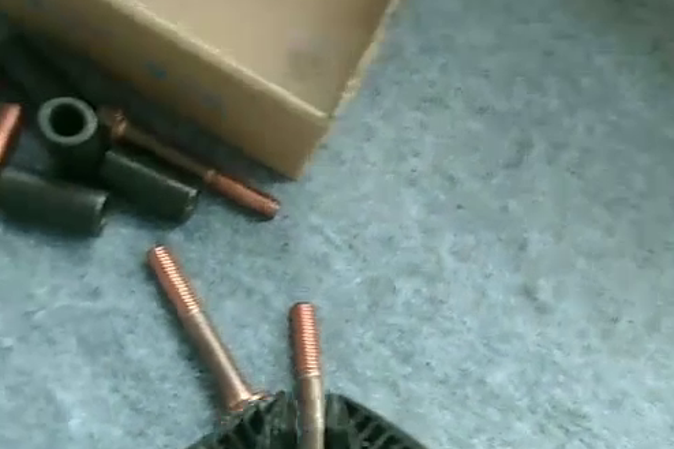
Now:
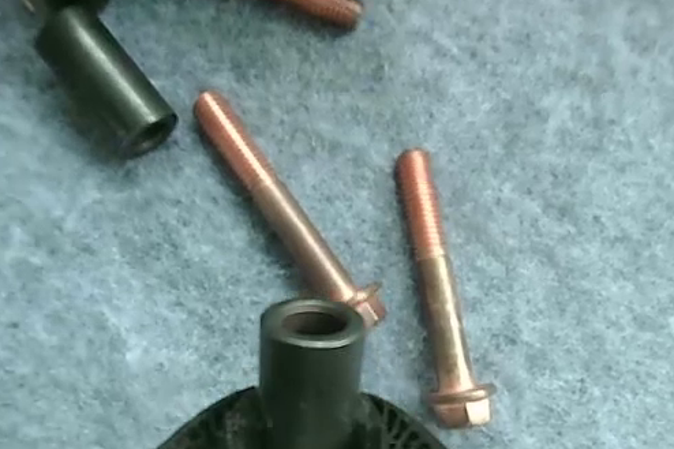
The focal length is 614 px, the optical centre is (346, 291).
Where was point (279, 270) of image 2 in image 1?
[196, 374]
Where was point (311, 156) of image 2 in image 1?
[232, 295]
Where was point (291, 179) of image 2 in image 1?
[214, 310]
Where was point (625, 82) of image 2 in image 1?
[450, 277]
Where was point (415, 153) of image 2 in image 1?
[305, 305]
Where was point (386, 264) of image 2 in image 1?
[277, 378]
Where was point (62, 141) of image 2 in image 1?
[49, 261]
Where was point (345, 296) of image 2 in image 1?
[243, 397]
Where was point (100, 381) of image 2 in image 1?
[39, 443]
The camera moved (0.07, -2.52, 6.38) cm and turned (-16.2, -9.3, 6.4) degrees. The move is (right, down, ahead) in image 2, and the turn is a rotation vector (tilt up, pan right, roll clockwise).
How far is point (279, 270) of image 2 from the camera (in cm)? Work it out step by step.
Match in image 1: (196, 374)
Lens distortion: small
Corrected for the turn = (196, 374) rotated by (16.2, 9.3, -6.4) degrees = (299, 210)
Parallax in y = 210 − 270 = -60 px
Pixels from centre = 210 − 291 = -81 px
Depth = (focal length × move down − pixels from centre × move ahead) / parallax = (614 × (-2.52) − (-81) × 6.38) / (-60) = (-1547.28 − (-516.78)) / (-60) = -1030.5 / (-60) = 17.2 cm
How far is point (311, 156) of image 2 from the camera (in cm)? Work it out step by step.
Match in image 1: (232, 295)
Lens distortion: small
Corrected for the turn = (232, 295) rotated by (16.2, 9.3, -6.4) degrees = (322, 126)
Parallax in y = 126 − 156 = -30 px
Pixels from centre = 126 − 291 = -165 px
Depth = (focal length × move down − pixels from centre × move ahead) / parallax = (614 × (-2.52) − (-165) × 6.38) / (-30) = (-1547.28 − (-1052.7)) / (-30) = -494.58 / (-30) = 16.5 cm
